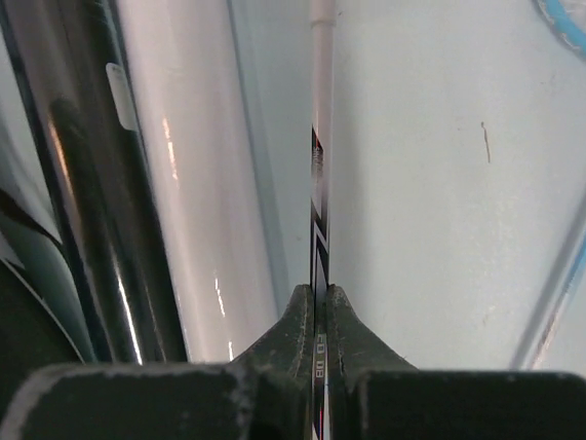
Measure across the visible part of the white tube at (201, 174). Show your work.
Actual size ≈ 6.1 cm
Edges: (152, 183), (252, 166)
Apparent size = √((252 - 152)² + (183 - 166)²) = 101 px
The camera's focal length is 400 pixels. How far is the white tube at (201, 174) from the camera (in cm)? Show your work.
Depth = focal length · actual size / apparent size = 400 · 6.1 / 101 = 24.2 cm
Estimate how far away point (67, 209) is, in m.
0.260
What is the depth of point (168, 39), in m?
0.222
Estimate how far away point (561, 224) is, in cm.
24.6
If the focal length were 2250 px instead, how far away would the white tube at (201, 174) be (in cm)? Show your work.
Depth = focal length · actual size / apparent size = 2250 · 6.1 / 101 = 135.9 cm
